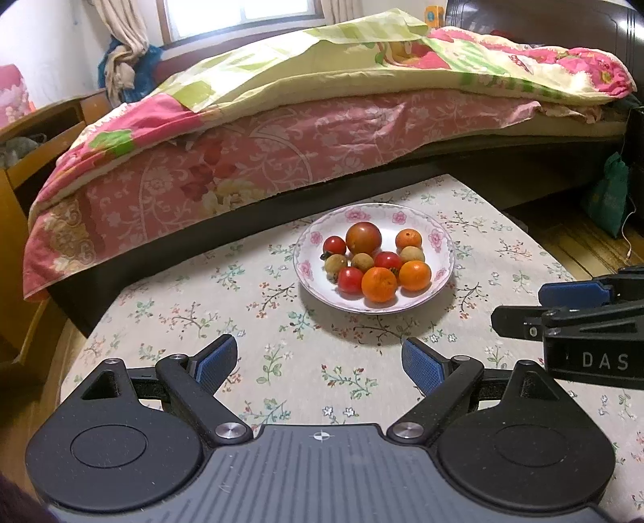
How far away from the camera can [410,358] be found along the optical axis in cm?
12.9

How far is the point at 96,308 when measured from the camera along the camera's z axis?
381mm

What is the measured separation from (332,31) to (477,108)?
0.282m

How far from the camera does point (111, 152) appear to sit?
28.6 cm

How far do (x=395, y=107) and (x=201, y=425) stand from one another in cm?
44.6

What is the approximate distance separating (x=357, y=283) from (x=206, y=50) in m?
2.612

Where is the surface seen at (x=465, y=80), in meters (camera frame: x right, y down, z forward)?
(0.239, -0.319, 0.385)

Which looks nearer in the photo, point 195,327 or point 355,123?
point 195,327

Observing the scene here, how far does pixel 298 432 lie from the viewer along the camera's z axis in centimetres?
6.1

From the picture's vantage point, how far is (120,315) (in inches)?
13.14

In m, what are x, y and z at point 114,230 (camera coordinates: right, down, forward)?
(-0.287, -0.057, 0.344)

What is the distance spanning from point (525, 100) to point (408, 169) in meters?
0.333

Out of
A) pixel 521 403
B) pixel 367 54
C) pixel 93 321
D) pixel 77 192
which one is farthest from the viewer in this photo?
pixel 367 54

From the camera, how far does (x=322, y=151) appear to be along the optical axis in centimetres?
38.3

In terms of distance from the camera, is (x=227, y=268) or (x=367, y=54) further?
(x=367, y=54)

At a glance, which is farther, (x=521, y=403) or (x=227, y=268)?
(x=227, y=268)

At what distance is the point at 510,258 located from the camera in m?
0.321

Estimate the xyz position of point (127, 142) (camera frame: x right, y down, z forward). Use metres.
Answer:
(-0.236, -0.157, 0.285)

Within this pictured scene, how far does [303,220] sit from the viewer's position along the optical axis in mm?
424

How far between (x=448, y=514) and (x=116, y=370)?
0.328 ft

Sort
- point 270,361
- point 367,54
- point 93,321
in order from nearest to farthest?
point 270,361
point 93,321
point 367,54

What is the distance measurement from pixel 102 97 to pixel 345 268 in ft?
5.356

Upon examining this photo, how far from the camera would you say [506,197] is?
0.561 m
